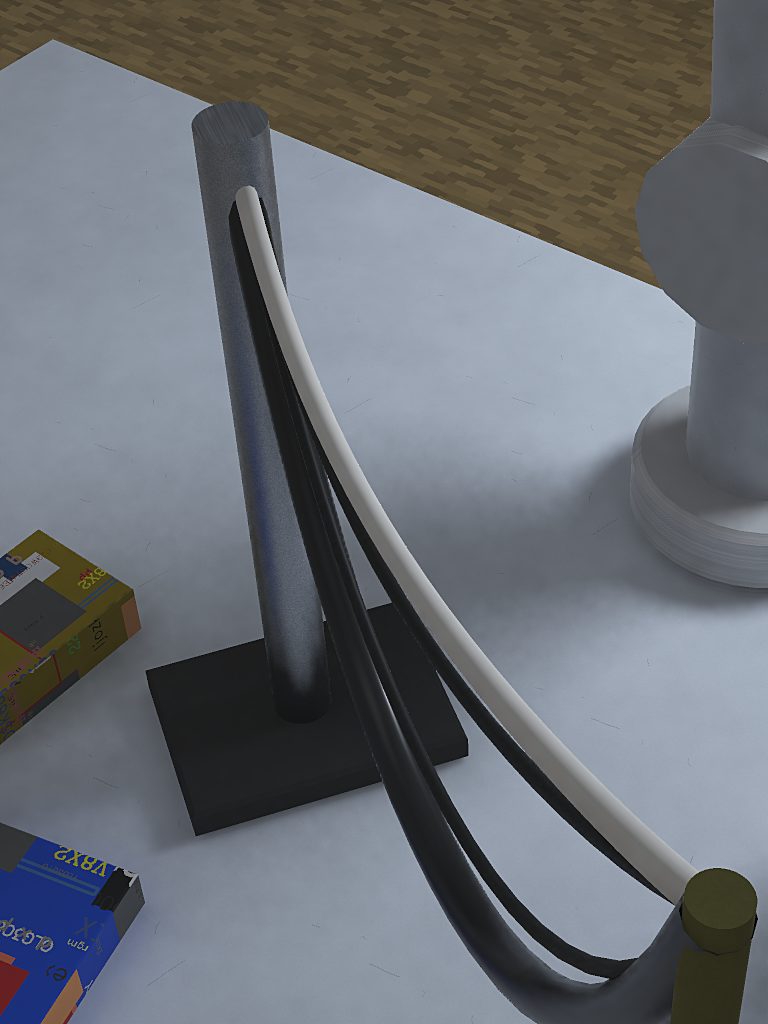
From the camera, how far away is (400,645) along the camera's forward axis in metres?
0.813

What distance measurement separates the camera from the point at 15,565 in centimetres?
84.2

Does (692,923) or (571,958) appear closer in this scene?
(692,923)

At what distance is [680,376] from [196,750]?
33.9 cm

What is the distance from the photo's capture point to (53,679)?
2.663 feet

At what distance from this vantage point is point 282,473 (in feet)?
2.246

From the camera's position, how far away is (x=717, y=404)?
32.02 inches

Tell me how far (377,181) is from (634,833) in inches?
31.07

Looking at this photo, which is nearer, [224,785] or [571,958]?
[571,958]

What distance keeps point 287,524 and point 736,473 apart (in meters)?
0.234

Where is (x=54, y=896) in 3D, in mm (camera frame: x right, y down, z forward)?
(-128, 149, 720)

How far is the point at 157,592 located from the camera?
2.835 feet

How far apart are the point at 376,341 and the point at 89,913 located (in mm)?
385

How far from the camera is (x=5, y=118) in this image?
46.01 inches

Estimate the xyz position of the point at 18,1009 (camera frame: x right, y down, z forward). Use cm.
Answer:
(-13.5, 18.4, 68.5)

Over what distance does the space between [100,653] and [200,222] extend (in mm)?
338

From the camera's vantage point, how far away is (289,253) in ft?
3.446

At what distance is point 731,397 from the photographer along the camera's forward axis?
2.642 feet

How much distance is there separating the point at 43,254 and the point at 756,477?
1.475 feet

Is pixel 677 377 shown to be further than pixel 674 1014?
Yes

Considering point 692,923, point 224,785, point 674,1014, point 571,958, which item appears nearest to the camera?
point 692,923

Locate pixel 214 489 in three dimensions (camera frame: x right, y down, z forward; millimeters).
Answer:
(-83, -11, 913)

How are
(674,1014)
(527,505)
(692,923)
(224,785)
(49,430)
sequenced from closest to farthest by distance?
1. (692,923)
2. (674,1014)
3. (224,785)
4. (527,505)
5. (49,430)
